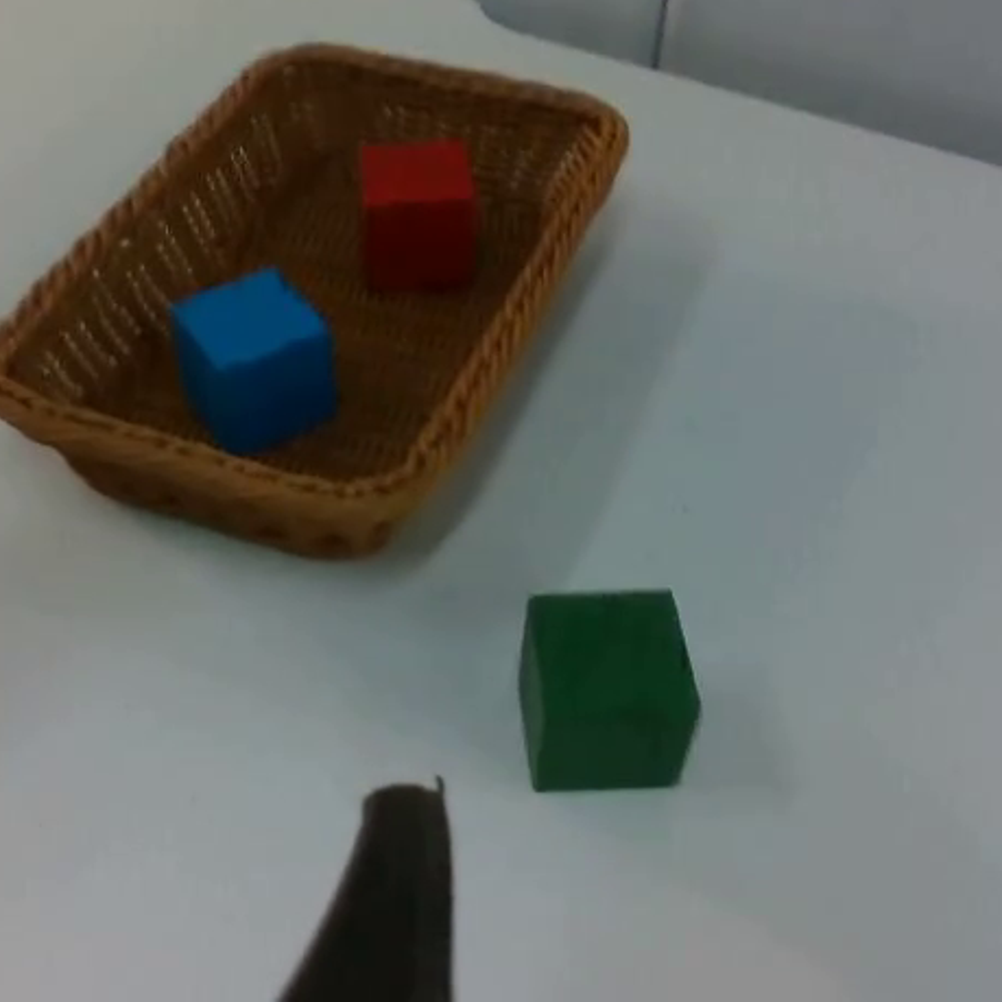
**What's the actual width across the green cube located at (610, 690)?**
2.3 inches

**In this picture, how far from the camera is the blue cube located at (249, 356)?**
20.4 inches

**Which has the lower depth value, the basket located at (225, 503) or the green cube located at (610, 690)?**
the green cube

